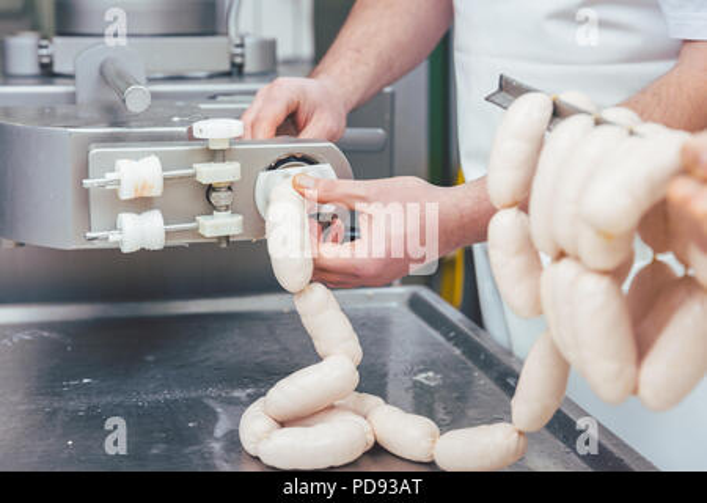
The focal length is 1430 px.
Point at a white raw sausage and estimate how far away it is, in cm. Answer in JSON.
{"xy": [550, 178], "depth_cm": 123.7}
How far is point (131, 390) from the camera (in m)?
1.699
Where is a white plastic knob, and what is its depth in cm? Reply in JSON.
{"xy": [139, 178], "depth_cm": 153.9}
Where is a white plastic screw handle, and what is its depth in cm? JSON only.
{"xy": [219, 129], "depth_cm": 157.6}
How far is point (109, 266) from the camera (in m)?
2.141
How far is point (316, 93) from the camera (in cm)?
197.3
